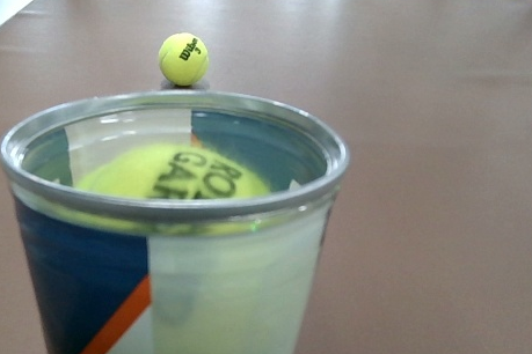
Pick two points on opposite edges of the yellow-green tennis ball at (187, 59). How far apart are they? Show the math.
Physical span ≈ 6.4 cm
Edges: (159, 59), (208, 59)
Span in pixels = 208 − 159 = 49 px
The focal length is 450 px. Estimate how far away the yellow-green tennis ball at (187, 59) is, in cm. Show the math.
Distance = focal length × physical span / span in pixels = 450 × 6.4 / 49 = 58.8 cm
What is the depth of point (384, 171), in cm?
47.4
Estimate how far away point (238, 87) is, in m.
0.635
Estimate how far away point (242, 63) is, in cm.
70.4
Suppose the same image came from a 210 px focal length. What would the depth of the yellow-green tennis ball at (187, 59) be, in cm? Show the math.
Distance = focal length × physical span / span in pixels = 210 × 6.4 / 49 = 27.4 cm
